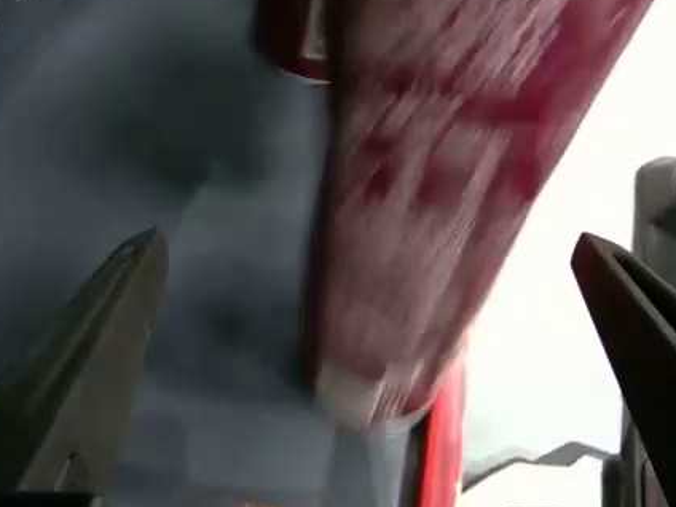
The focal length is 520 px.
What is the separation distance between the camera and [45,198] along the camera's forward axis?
0.289 meters

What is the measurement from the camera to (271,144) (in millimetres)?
324

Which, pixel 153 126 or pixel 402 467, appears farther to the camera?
pixel 153 126

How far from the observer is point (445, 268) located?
0.472 feet

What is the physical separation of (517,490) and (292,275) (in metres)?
0.952

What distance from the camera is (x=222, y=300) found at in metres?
0.256

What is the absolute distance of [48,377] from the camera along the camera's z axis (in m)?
0.077

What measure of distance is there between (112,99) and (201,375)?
20.8 cm

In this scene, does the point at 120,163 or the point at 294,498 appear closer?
the point at 294,498

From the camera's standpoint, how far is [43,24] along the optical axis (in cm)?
37.2

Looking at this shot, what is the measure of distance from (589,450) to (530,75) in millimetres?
1163

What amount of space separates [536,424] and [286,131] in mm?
1005

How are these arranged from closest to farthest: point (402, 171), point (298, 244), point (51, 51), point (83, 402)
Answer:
1. point (83, 402)
2. point (402, 171)
3. point (298, 244)
4. point (51, 51)

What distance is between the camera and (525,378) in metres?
1.126

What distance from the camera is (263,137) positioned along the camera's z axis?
1.071 feet

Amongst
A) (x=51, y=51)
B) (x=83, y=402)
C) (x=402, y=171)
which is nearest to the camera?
(x=83, y=402)

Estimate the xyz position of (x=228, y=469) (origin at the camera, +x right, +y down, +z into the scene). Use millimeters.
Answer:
(-44, 88, 209)

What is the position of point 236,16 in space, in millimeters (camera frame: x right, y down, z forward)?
(-78, -182, 410)

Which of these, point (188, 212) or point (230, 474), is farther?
point (188, 212)

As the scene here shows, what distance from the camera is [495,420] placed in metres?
1.125

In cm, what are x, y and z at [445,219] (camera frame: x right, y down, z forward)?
(2.6, -0.8, 13.0)

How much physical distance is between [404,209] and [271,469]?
13.4 cm

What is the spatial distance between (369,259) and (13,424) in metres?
0.094
